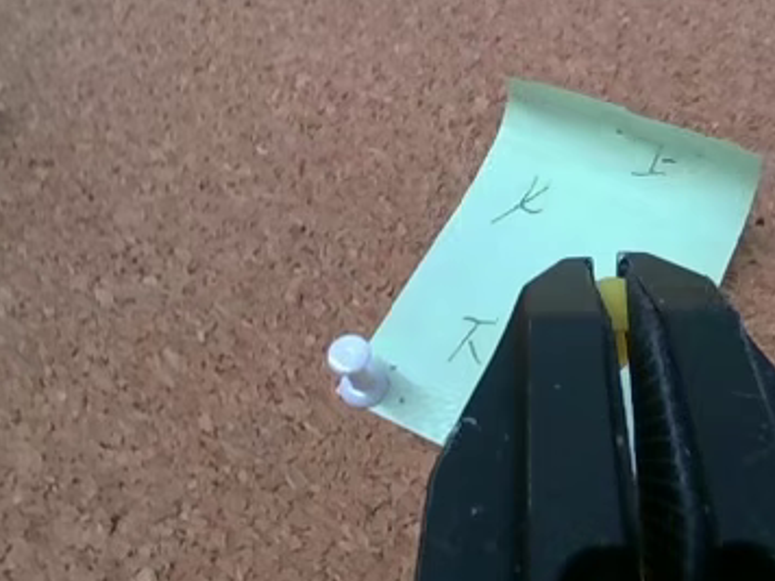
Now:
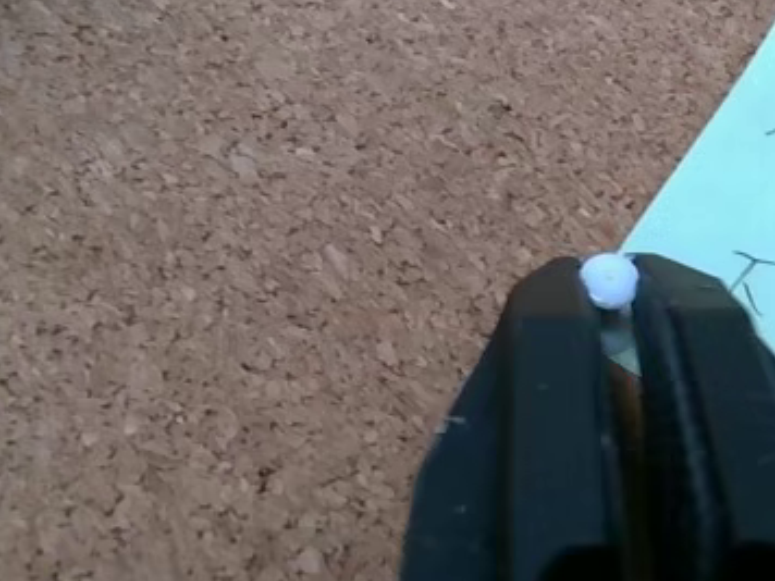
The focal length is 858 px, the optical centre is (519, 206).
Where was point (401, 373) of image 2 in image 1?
[215, 436]
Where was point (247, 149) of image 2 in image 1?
[106, 282]
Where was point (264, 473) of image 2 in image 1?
[114, 519]
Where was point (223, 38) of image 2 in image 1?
[89, 197]
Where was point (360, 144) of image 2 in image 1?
[191, 269]
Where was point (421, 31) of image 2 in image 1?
[240, 175]
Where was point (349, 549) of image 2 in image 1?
[174, 566]
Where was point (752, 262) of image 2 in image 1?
[476, 324]
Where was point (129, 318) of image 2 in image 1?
[17, 419]
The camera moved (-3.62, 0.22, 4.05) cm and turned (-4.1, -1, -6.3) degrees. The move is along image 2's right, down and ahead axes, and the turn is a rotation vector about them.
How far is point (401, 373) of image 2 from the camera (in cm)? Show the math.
Match in image 1: (215, 436)
Lens distortion: small
With the camera's turn undone = (215, 436) rotated by (4.1, 1, 6.3) degrees = (217, 337)
Disparity in x = 217 - 401 = -184 px
Pixels from centre = 217 - 519 = -302 px
Depth = (focal length * move right - pixels from centre * move ahead) / disparity = (858 * (-3.62) - (-302) * 4.05) / (-184) = (-3105.96 - (-1223.1)) / (-184) = -1882.86 / (-184) = 10.2 cm
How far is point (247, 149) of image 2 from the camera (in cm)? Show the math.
Match in image 1: (106, 282)
Lens distortion: small
With the camera's turn undone = (106, 282) rotated by (4.1, 1, 6.3) degrees = (123, 176)
Disparity in x = 123 - 247 = -124 px
Pixels from centre = 123 - 519 = -396 px
Depth = (focal length * move right - pixels from centre * move ahead) / disparity = (858 * (-3.62) - (-396) * 4.05) / (-124) = (-3105.96 - (-1603.8)) / (-124) = -1502.16 / (-124) = 12.1 cm
